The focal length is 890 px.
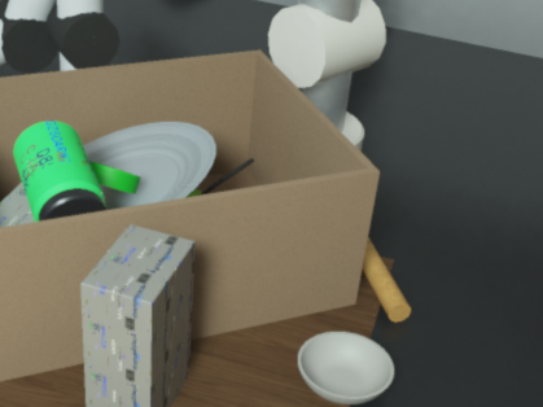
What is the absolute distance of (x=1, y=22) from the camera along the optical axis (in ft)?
3.571

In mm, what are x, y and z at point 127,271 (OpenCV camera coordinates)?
(-118, 56, 725)

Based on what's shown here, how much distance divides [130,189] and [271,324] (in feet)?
0.672

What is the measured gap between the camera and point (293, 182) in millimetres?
851

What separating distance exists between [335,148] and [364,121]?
1.342 feet

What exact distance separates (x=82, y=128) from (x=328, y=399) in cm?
45.0

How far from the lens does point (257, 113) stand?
1.124 metres

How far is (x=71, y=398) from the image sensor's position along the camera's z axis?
2.687ft

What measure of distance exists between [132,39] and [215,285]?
76.6cm

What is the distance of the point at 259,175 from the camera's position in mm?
1149

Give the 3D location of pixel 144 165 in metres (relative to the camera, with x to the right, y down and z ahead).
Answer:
(-0.142, -0.043, 0.984)

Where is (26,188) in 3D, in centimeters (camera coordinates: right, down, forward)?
(-23.2, -1.4, 83.1)

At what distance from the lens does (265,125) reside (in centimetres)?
110.7

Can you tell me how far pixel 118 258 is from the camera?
0.738 metres

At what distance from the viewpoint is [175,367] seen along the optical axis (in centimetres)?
80.5

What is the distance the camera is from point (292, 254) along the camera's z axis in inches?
35.23
